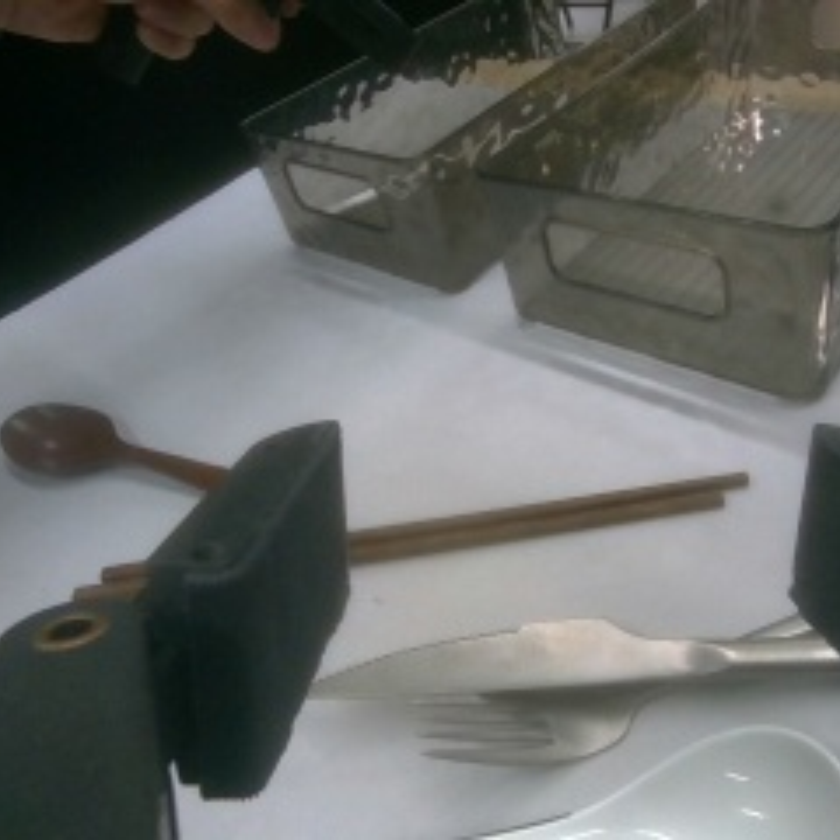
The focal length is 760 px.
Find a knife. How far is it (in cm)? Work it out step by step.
Pixel: (551, 656)
Edges: (573, 620), (577, 686)
Size in pixels = sqrt((577 - 573)^2 + (686 - 620)^2) = 66 px
Physical size ≈ 1.9 cm
Depth = focal length * physical size / size in pixels = 760 * 1.9 / 66 = 21.9 cm
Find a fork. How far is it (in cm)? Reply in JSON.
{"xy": [523, 726], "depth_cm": 21.8}
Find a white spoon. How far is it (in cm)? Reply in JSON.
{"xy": [757, 785], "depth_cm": 18.4}
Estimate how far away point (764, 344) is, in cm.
27.8
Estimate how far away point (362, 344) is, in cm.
38.6
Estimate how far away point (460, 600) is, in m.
0.260
